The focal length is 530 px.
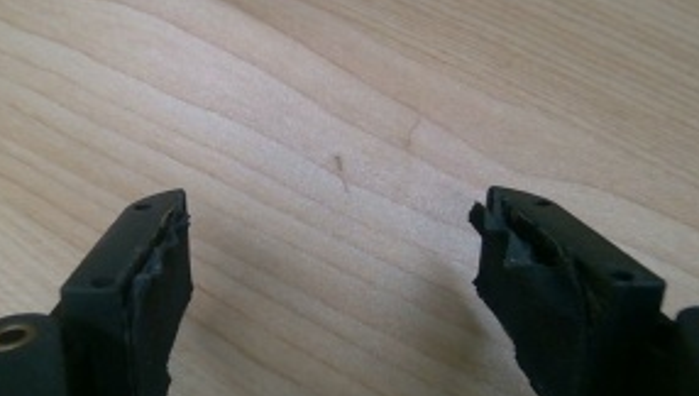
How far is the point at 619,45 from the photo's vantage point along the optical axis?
15.2 cm

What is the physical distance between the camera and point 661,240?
0.13 metres

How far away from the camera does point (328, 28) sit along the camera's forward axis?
0.15m

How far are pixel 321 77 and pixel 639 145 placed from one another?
81 mm

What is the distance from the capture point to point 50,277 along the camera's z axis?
0.368 feet

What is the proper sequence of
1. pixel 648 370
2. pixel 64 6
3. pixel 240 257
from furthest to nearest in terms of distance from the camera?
pixel 64 6
pixel 240 257
pixel 648 370

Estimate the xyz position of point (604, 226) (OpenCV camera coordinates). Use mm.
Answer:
(59, 6, 131)

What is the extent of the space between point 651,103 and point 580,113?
19 mm

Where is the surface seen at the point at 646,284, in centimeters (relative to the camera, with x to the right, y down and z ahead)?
(3.5, 1.0, 6.8)

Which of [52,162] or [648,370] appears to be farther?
[52,162]

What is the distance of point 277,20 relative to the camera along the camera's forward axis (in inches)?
5.72

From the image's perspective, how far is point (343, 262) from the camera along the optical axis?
121mm

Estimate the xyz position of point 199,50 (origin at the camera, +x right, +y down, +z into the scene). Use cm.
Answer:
(-4.1, -4.0, 13.9)

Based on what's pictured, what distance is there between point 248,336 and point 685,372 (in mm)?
77

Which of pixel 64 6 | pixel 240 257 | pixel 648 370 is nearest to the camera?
pixel 648 370

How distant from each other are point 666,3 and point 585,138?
55 mm

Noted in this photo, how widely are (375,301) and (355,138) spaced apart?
0.134ft

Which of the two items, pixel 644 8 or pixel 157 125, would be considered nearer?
pixel 157 125

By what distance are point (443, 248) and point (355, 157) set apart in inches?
1.18

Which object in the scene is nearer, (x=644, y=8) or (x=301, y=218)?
(x=301, y=218)

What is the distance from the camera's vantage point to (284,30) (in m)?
0.14

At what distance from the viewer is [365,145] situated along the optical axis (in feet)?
0.43

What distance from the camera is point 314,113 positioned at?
135 mm
